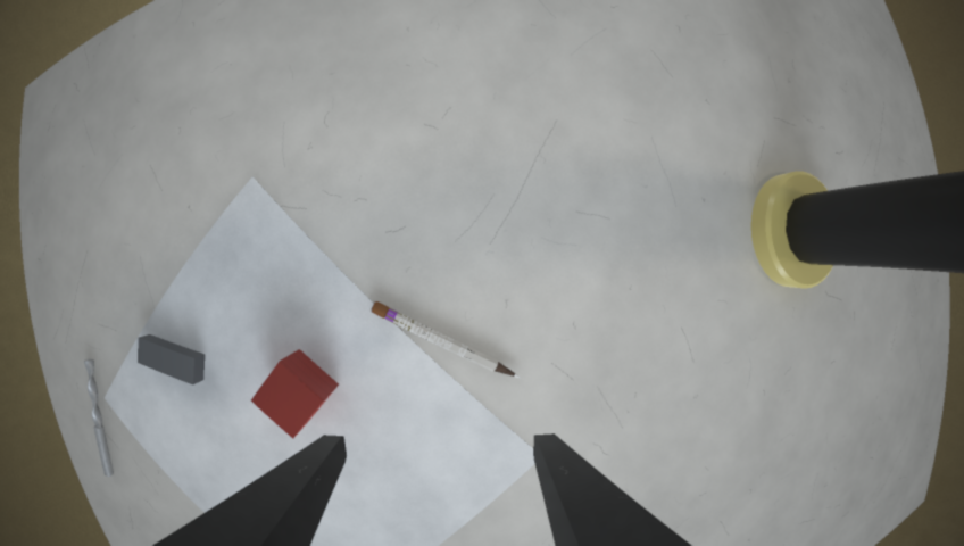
- the block at (171,358) distance from lens: 0.241 meters
- the cube at (293,393) left/right of gripper: left
- the block at (171,358) side relative to gripper (left/right): left
